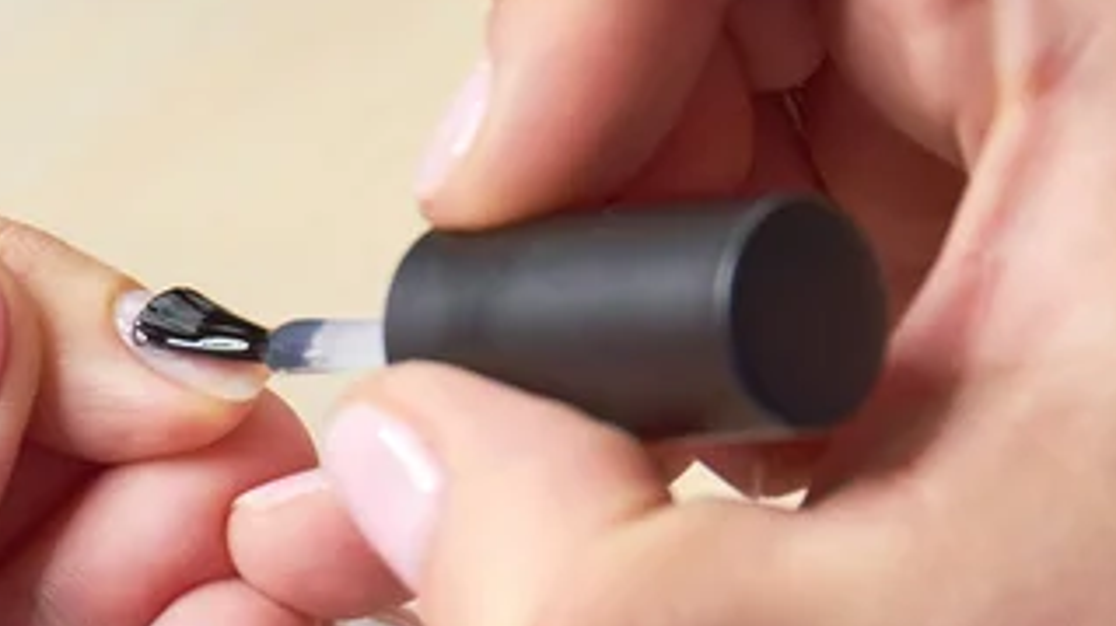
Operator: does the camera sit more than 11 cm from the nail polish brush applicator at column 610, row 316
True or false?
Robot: True.
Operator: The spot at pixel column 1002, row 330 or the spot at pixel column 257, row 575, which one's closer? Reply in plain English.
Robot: The closer one is the spot at pixel column 1002, row 330.
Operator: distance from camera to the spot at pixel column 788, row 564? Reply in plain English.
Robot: 23.6 cm.
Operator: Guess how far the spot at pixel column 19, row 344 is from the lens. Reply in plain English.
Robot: 29.6 cm from the camera.
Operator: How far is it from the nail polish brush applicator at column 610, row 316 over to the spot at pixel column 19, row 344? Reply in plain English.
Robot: approx 7.2 cm
